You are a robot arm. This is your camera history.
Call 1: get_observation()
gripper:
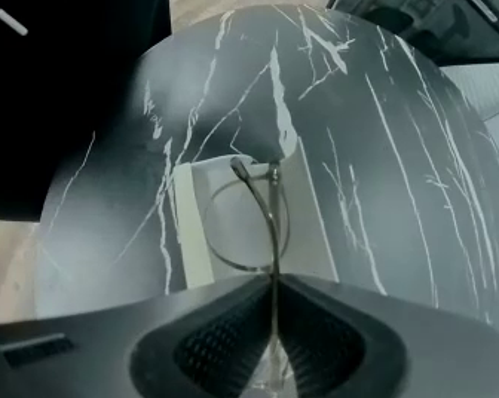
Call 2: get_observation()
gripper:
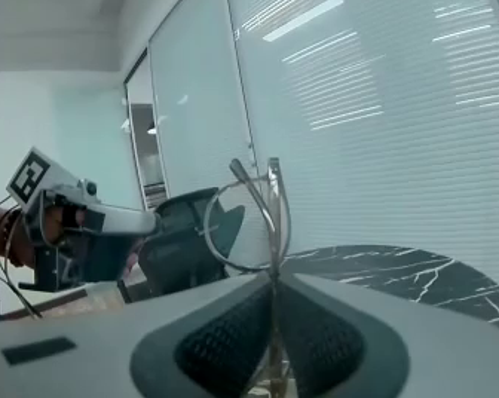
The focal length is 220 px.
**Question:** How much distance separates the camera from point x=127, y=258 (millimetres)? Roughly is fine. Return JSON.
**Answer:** {"value_mm": 252}

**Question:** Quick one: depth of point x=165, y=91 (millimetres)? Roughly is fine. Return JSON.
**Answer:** {"value_mm": 1586}

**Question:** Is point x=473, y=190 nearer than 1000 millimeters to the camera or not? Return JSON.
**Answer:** {"value": true}

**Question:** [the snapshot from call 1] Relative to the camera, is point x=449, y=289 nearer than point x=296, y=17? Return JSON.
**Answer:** {"value": true}

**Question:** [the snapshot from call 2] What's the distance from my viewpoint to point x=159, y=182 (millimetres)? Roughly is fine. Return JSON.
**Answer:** {"value_mm": 2672}

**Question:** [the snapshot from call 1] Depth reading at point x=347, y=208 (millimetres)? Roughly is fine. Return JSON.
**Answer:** {"value_mm": 203}

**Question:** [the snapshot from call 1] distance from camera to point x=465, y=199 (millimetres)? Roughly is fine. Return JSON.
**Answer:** {"value_mm": 253}

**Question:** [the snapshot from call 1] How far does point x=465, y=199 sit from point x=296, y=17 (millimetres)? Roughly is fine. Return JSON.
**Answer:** {"value_mm": 375}

